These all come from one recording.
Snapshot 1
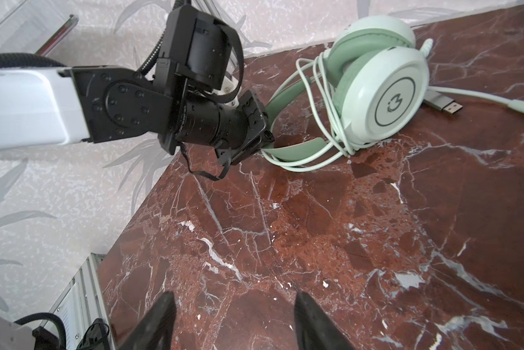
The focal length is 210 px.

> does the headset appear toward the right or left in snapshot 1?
right
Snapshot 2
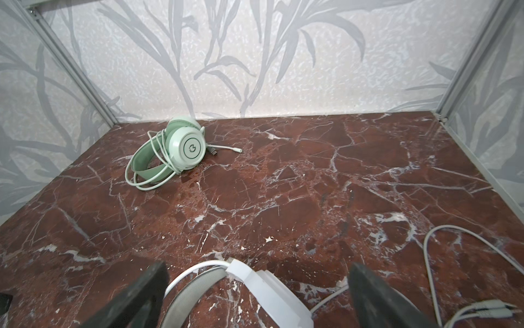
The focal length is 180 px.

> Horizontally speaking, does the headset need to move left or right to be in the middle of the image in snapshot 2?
right
